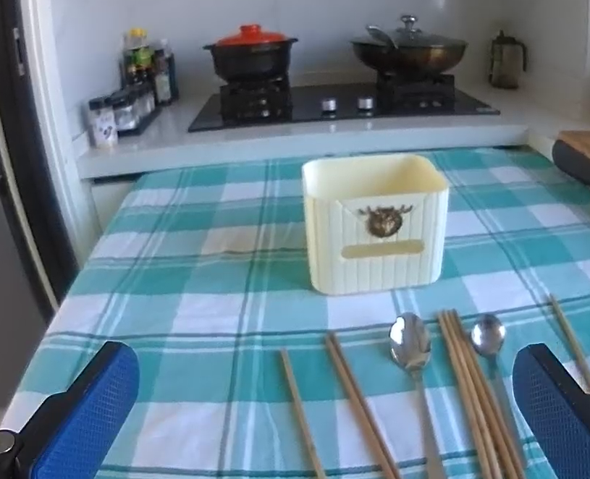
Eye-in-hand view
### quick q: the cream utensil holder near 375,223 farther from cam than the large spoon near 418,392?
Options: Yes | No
Yes

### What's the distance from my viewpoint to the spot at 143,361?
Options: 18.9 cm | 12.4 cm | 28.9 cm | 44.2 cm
44.2 cm

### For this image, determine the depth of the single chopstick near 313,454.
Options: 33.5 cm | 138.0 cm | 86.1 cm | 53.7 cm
33.5 cm

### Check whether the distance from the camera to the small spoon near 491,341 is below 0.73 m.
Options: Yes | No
Yes

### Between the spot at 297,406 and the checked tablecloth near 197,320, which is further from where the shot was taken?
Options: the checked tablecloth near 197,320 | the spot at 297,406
the checked tablecloth near 197,320

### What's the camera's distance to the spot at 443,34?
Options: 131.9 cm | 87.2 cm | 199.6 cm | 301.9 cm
131.9 cm

